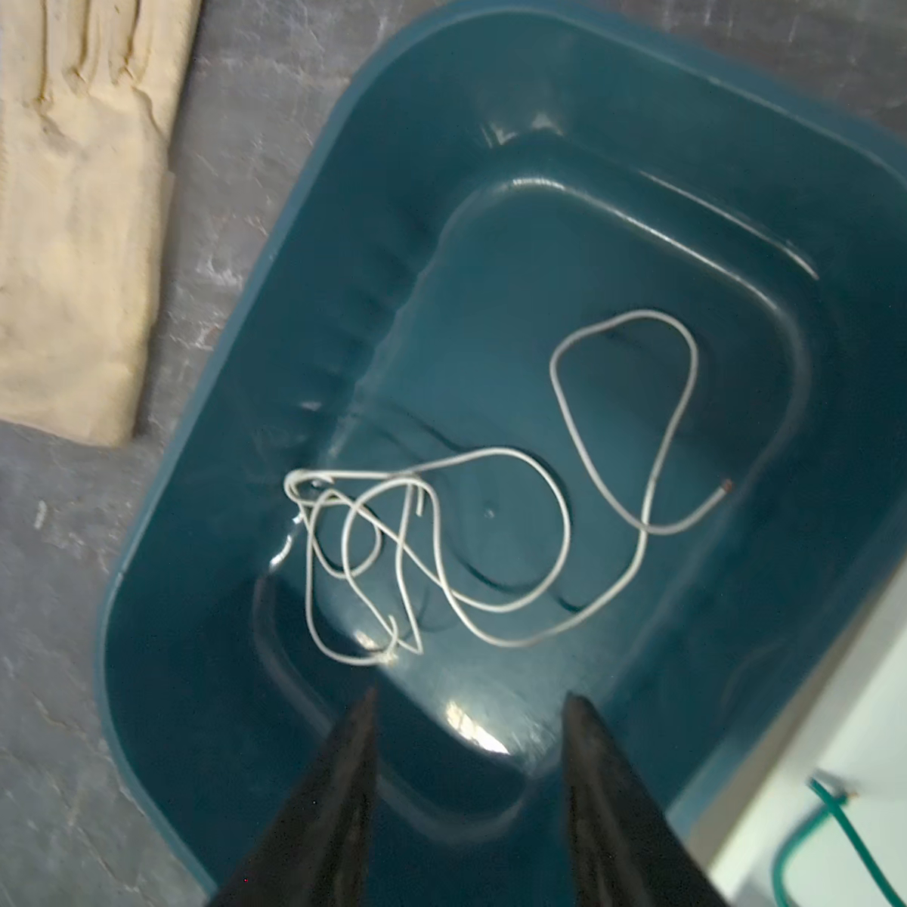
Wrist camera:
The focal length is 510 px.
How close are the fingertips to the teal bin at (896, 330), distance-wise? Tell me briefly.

Measured from the fingertips, the teal bin at (896, 330) is 12.3 centimeters away.

